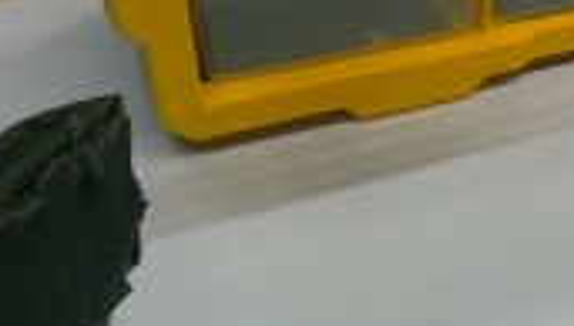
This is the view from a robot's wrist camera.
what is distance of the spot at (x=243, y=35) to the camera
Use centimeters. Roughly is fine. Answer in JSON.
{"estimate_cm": 27}
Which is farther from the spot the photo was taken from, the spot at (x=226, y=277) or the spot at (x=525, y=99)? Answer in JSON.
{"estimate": "spot at (x=525, y=99)"}
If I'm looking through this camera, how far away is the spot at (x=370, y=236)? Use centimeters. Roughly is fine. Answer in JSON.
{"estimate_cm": 25}
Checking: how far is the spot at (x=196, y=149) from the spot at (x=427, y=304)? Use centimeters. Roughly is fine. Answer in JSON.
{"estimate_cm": 11}
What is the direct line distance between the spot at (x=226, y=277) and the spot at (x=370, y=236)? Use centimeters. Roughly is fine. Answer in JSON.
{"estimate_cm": 5}
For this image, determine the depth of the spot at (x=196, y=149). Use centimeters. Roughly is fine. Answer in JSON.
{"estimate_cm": 29}
